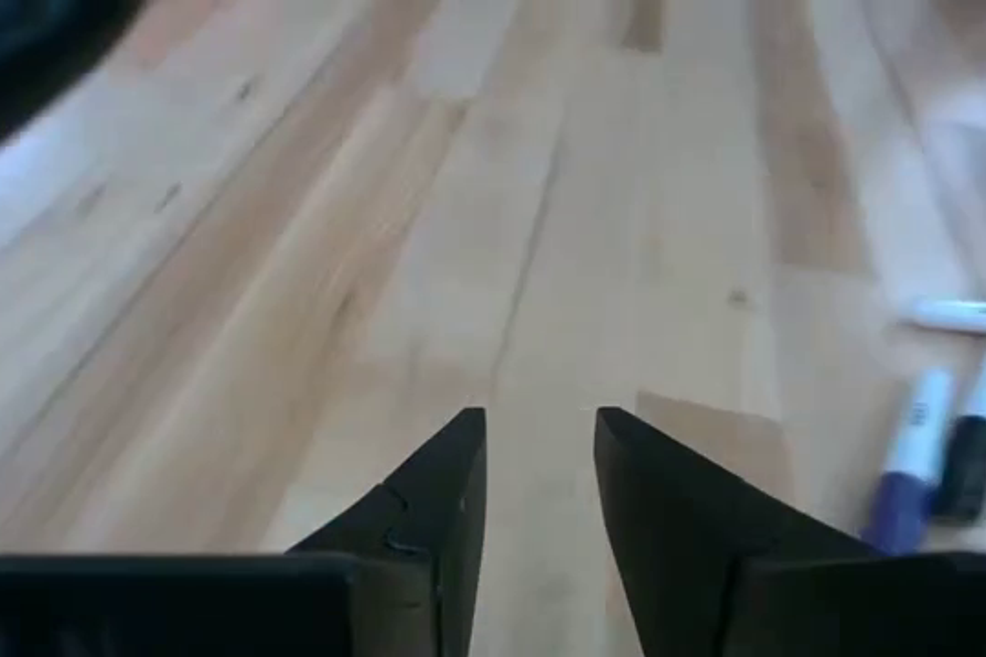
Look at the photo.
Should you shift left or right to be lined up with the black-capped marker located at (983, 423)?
The black-capped marker located at (983, 423)? right.
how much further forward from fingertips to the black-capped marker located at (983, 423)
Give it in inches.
2.3 in more.
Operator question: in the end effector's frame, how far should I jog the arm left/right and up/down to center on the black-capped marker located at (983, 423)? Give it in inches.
Move the gripper 5.3 in right and 1.1 in down.
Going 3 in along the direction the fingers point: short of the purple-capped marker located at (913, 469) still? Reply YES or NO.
NO
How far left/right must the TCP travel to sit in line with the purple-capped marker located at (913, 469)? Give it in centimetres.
That's 10.5 cm right.
